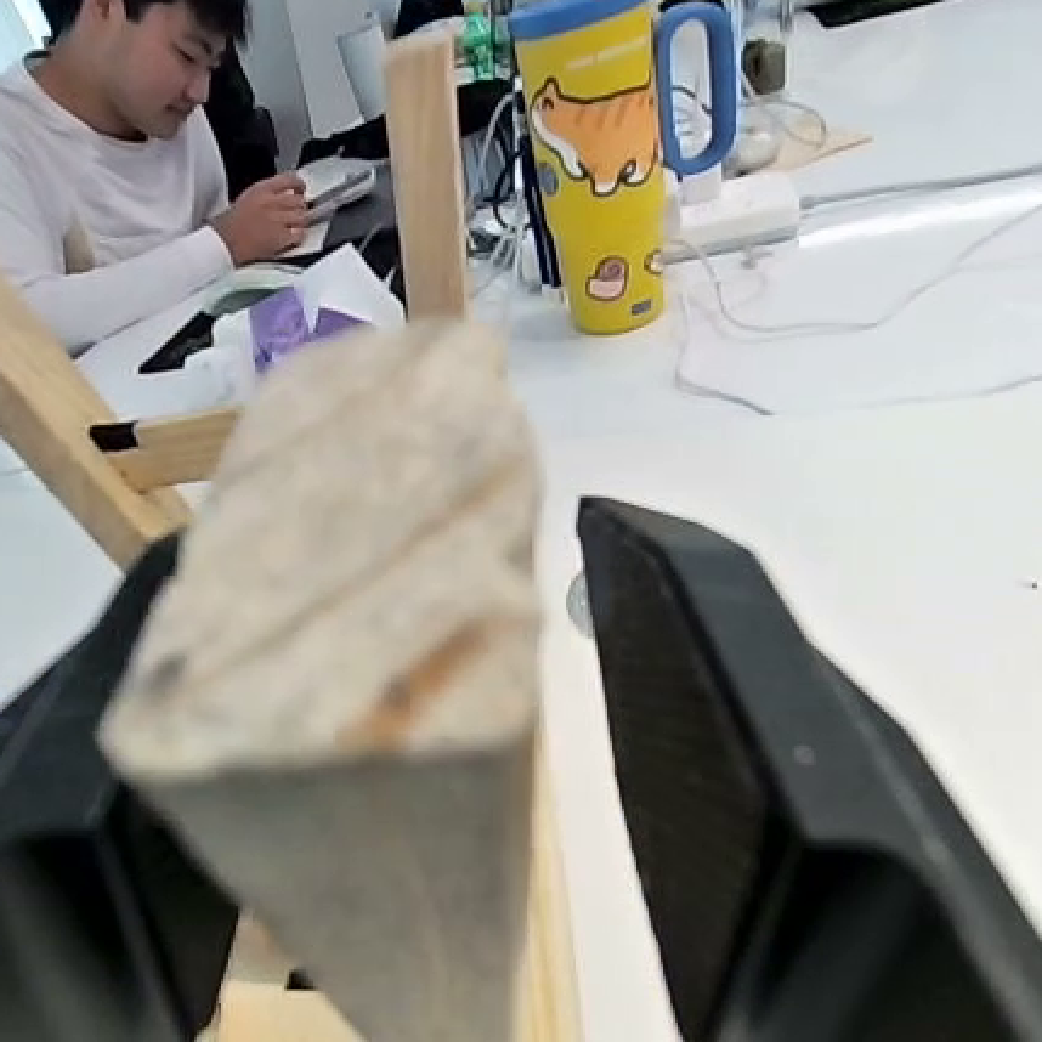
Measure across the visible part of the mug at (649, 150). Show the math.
Physical size ≈ 13.4 cm
Edge pixels: (538, 170), (734, 136)
Size in the image = √((734 − 538)² + (170 − 136)²) = 199 px
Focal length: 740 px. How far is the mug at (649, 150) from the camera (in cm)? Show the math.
Depth = focal length × physical size ÷ size in the image = 740 × 13.4 ÷ 199 = 49.8 cm
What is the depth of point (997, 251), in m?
0.477
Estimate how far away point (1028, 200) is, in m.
0.514
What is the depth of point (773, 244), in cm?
57.8
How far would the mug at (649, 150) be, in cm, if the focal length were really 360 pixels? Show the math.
Depth = focal length × physical size ÷ size in the image = 360 × 13.4 ÷ 199 = 24.2 cm
